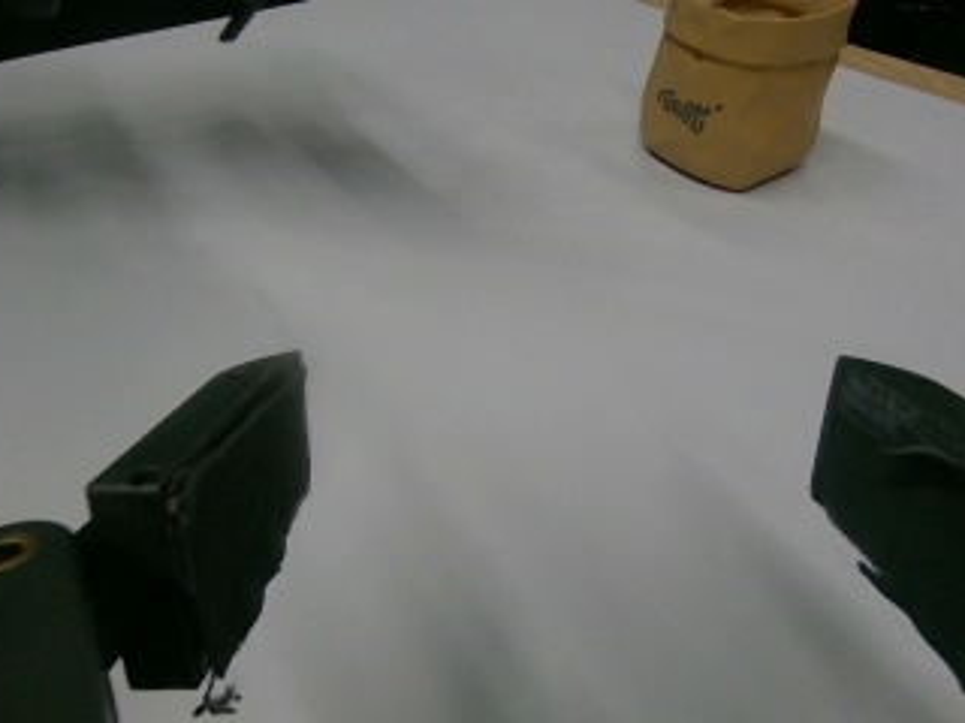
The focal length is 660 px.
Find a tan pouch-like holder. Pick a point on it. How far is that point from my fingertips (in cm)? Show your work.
Where the fingertips would meet: at (548, 399), depth ≈ 11.2 cm
Tan pouch-like holder: at (749, 52), depth ≈ 26.7 cm
Ahead = object depth - fingertip depth = 26.7 - 11.2 = 15.5 cm
Right of the fingertips ≈ 9.5 cm
Down from the fingertips ≈ -13.3 cm
Straight-line distance = √(ahead² + right² + down²) = √(15.5² + 9.5² + (-13.3)²) = 22.5 cm
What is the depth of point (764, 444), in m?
0.203
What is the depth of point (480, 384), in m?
0.226
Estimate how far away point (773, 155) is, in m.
0.298
